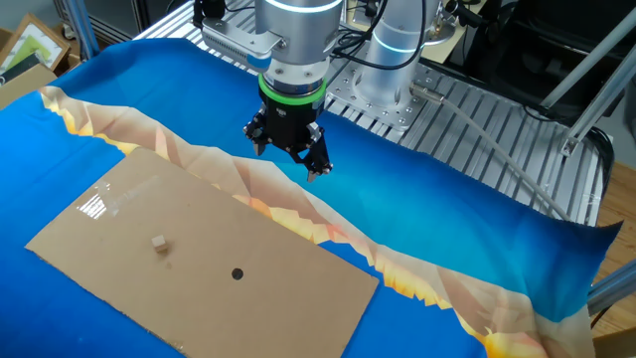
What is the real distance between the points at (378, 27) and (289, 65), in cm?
56.5
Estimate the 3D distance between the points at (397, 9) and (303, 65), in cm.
51.5
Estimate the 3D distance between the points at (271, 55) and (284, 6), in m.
0.067
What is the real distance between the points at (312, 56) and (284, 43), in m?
0.037
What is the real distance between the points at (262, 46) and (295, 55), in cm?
4.2
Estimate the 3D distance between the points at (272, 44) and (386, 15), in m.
0.549
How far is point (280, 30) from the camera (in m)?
0.487
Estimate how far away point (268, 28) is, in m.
0.495
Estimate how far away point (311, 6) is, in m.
0.461
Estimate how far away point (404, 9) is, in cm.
94.0
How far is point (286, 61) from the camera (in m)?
0.518
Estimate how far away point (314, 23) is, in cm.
48.6
